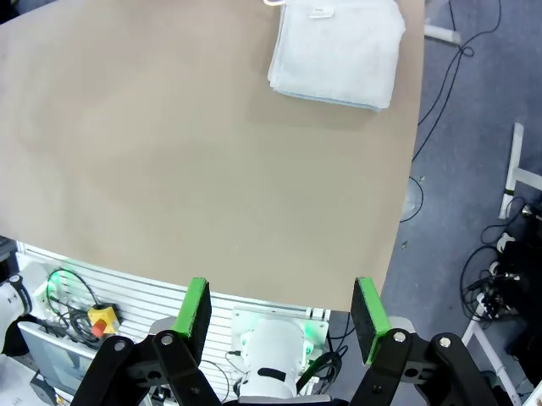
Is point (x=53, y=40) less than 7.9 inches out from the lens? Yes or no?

No

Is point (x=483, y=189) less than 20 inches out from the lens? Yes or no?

No

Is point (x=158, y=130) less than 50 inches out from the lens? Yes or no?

Yes

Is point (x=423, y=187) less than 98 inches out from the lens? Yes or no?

Yes

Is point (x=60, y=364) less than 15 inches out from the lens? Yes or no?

No

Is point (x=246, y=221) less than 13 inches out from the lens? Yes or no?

No

